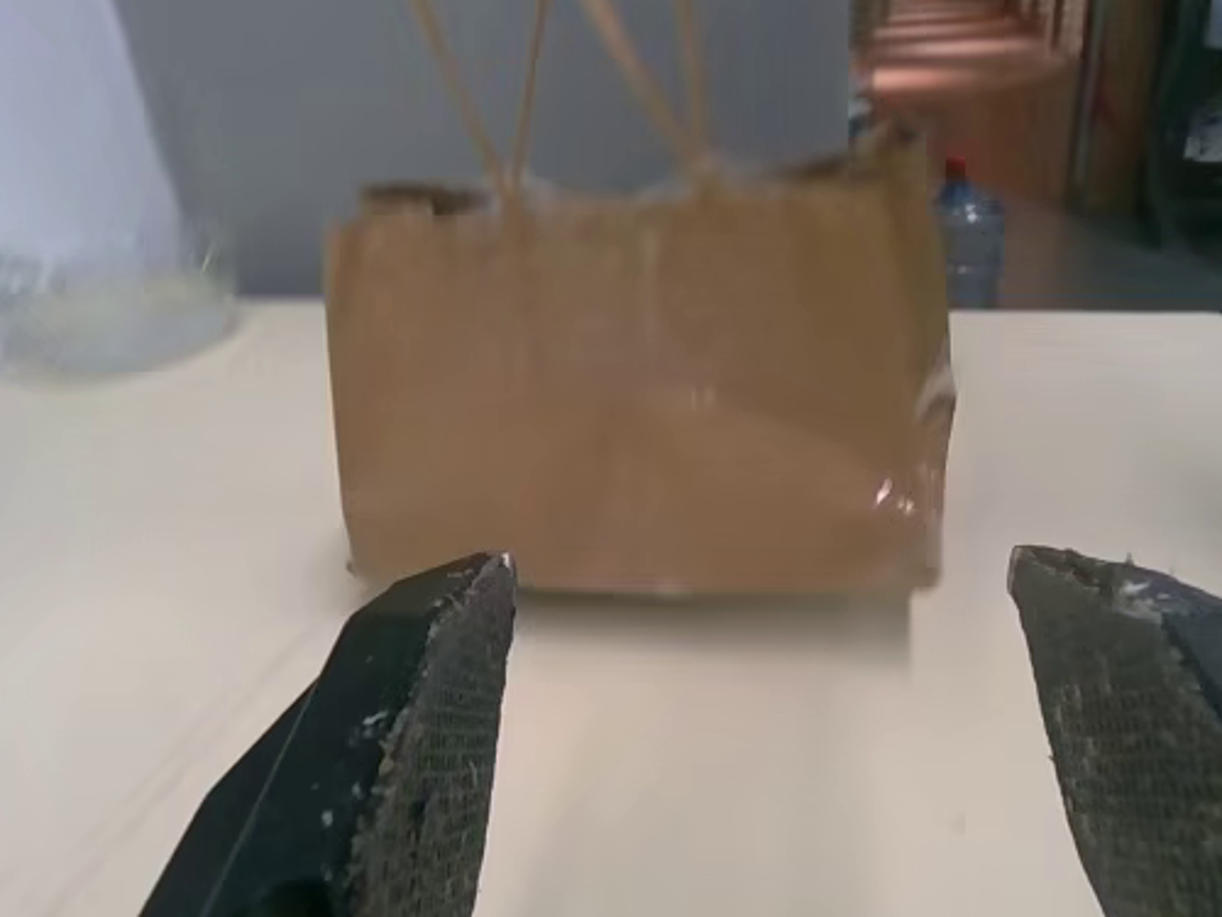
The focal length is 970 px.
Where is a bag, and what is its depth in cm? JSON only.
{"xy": [646, 392], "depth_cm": 30.4}
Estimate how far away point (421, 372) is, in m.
0.318
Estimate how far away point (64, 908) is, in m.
0.255
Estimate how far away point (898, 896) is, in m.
0.241
